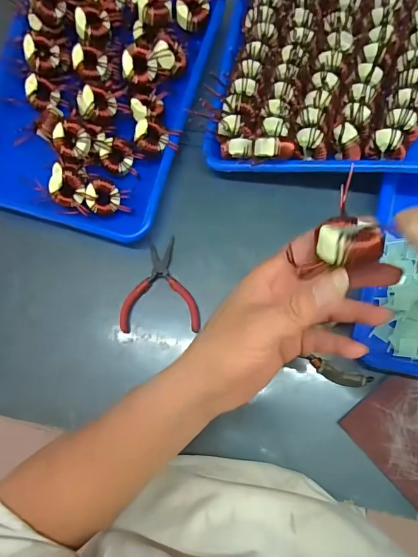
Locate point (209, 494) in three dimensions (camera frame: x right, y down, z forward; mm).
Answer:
(0, 214, 329)

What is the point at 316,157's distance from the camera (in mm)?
441

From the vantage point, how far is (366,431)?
0.383m

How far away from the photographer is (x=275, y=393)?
0.409 m

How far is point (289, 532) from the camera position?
0.294m

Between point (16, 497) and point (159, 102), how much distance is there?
0.459 metres

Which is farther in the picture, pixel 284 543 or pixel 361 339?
pixel 361 339

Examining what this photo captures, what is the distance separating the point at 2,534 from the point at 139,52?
508 mm

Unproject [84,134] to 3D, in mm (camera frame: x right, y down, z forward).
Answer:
(-141, -154, 481)

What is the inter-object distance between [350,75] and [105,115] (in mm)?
277

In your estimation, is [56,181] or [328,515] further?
[56,181]

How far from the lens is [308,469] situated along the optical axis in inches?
15.08

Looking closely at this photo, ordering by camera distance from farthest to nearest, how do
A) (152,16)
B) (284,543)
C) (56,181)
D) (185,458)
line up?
(152,16)
(56,181)
(185,458)
(284,543)

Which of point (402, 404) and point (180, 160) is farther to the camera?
point (180, 160)

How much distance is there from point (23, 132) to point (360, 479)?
0.585m

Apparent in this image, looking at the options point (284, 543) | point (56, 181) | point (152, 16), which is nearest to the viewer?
point (284, 543)

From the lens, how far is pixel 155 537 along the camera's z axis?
0.974 feet

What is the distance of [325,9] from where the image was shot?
495 mm

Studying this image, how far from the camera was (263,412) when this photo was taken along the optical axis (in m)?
0.405

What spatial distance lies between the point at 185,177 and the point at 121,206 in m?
0.084

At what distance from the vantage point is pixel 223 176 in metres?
0.496

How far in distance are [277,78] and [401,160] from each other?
16.8cm

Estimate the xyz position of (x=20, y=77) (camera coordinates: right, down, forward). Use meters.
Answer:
(-0.235, -0.238, 0.546)
